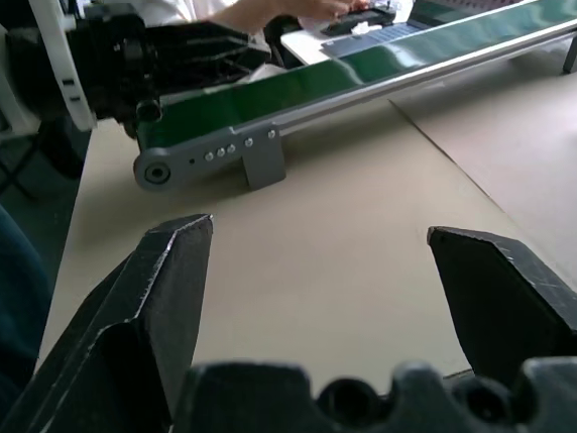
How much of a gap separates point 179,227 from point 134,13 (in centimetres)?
20.5

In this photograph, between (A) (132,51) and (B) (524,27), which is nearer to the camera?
(A) (132,51)

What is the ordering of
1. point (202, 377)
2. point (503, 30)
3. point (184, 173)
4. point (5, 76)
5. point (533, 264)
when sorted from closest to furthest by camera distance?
1. point (202, 377)
2. point (533, 264)
3. point (5, 76)
4. point (184, 173)
5. point (503, 30)

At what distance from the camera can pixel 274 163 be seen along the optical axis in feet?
1.26

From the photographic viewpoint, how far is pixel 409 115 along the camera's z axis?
47.6cm

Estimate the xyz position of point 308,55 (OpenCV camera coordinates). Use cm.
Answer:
(3.8, -30.9, 75.6)

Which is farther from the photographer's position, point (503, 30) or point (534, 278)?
point (503, 30)

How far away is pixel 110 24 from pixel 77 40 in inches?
0.81

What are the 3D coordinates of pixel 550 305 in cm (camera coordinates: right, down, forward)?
(4.2, 1.4, 6.2)

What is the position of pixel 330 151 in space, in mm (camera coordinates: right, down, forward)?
(47, -72, 441)

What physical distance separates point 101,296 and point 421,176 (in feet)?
1.23

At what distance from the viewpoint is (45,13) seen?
0.658 feet

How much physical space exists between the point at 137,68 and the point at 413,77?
26.0 cm

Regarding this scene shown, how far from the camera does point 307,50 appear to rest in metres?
0.77

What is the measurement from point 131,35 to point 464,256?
23.0 cm

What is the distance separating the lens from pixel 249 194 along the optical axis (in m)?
0.40

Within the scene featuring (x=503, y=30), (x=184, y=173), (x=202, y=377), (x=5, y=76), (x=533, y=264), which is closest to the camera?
(x=202, y=377)

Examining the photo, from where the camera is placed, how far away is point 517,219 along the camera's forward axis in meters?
0.34

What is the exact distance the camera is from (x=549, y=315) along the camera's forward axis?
6.2 cm

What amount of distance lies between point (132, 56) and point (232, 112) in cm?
12.5

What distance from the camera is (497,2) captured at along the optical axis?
0.63 metres

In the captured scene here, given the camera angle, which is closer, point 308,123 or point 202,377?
point 202,377

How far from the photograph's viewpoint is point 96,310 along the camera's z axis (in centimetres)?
6.1
